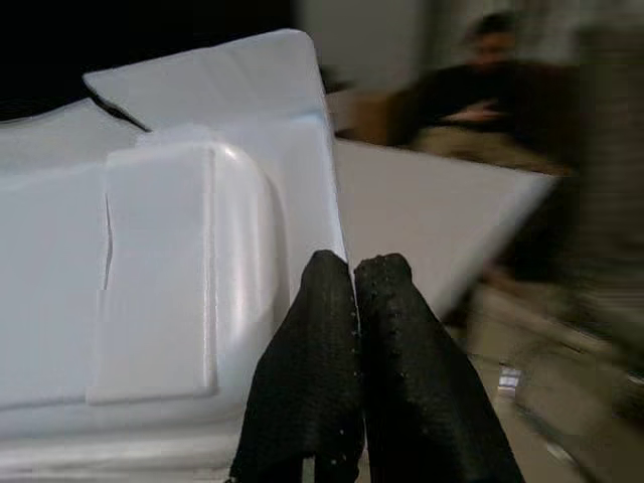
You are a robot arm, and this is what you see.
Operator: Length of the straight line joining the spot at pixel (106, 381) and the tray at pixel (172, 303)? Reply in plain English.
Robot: Roughly 0.024 m in a straight line.
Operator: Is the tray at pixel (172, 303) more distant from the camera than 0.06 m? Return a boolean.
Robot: true
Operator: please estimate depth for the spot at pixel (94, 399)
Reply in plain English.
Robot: Roughly 0.097 m.
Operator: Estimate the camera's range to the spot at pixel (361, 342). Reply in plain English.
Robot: I'd estimate 0.072 m.
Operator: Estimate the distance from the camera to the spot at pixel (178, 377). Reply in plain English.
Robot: I'd say 0.093 m.
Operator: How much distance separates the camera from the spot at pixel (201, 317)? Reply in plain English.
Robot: It's about 0.098 m away.
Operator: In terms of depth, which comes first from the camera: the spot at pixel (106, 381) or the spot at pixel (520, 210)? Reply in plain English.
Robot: Should be the spot at pixel (106, 381).
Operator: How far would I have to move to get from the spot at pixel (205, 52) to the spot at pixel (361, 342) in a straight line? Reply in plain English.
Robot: I get 0.099 m.
